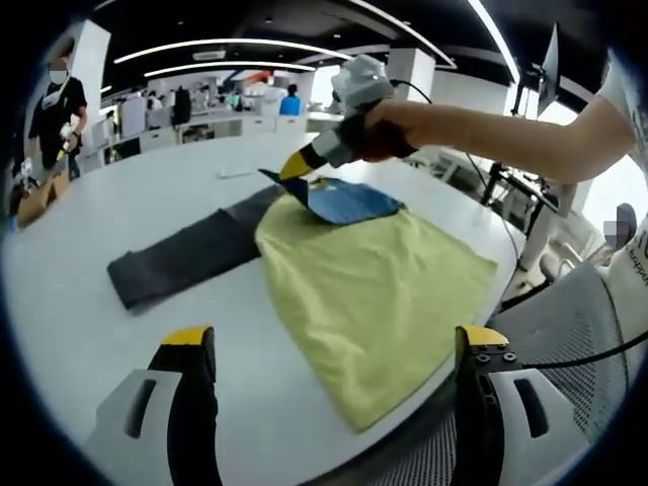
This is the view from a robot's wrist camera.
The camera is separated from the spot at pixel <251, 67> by 171.8 inches.
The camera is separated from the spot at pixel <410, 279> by 10.8 inches.
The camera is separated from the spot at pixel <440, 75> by 143.9 inches.
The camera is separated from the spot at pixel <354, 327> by 8.1 inches.
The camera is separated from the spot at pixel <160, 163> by 21.5 inches.
